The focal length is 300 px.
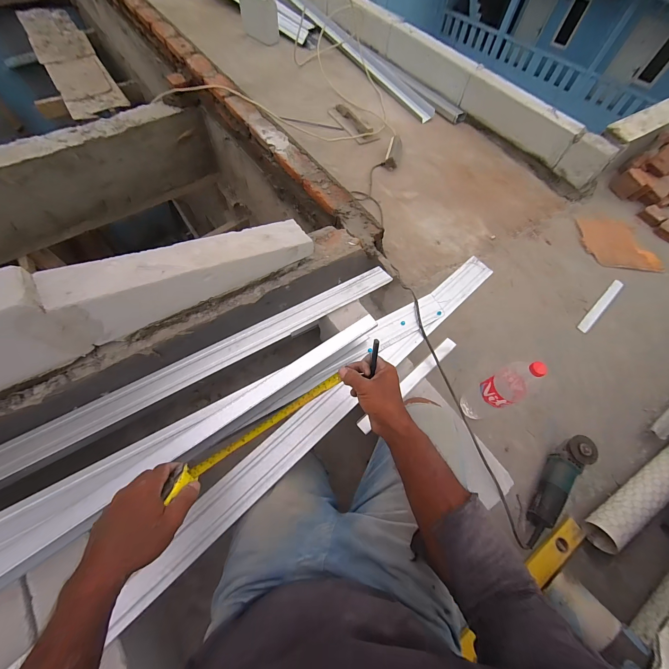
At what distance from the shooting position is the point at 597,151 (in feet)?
3.938

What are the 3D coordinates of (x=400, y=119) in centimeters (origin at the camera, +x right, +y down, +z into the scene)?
(33.5, -108.9, 152.5)

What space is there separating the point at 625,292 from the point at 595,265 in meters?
0.145

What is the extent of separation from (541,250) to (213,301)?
48.95 inches

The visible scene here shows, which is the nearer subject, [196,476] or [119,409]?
[196,476]

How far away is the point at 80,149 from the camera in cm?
135.8

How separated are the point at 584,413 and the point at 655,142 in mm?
1429

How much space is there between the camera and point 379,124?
4.765 ft

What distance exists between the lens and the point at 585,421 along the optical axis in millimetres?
876

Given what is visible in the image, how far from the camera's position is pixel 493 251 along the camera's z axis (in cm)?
119.3

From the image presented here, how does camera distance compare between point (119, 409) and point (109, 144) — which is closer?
point (119, 409)

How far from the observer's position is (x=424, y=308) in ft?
2.557

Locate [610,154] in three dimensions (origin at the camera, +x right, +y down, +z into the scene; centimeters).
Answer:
(108.1, -70.3, 117.8)

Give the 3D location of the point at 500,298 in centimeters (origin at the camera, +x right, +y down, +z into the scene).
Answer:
(60.2, -13.0, 109.1)

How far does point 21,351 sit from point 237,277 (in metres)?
0.452

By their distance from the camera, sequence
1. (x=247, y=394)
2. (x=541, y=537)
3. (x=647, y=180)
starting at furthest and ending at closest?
(x=647, y=180) > (x=541, y=537) > (x=247, y=394)

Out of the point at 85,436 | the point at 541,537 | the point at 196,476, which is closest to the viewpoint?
the point at 196,476

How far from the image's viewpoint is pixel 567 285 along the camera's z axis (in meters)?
1.126

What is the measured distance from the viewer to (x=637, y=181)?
1.279 metres

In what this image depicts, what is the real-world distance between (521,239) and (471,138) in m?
0.657

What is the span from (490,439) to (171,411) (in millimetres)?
907

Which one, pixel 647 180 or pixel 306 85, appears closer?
pixel 647 180

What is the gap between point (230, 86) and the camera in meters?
1.329
